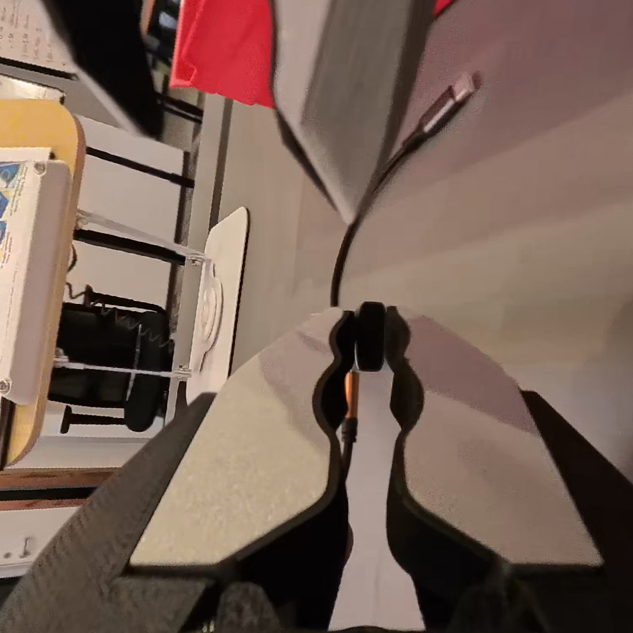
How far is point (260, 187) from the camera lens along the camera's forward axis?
467mm

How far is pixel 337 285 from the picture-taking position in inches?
11.45

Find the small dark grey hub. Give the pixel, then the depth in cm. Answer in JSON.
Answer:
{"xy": [370, 338], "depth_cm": 13.0}

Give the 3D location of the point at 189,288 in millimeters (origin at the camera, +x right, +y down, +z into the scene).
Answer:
(-179, -38, 709)

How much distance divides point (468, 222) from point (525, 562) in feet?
0.531

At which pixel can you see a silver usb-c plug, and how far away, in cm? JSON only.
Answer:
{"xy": [455, 95], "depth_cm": 21.3}

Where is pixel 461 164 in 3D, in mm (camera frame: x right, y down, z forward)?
(68, -68, 207)

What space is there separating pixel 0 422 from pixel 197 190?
449 millimetres

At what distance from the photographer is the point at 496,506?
0.066m

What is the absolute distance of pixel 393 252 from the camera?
24.5cm

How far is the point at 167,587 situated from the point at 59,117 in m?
0.506

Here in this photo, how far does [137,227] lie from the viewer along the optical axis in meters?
4.736

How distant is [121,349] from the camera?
233.1 centimetres

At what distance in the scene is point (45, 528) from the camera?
3673mm

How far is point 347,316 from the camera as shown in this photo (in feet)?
0.402

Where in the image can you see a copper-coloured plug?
(352, 389)
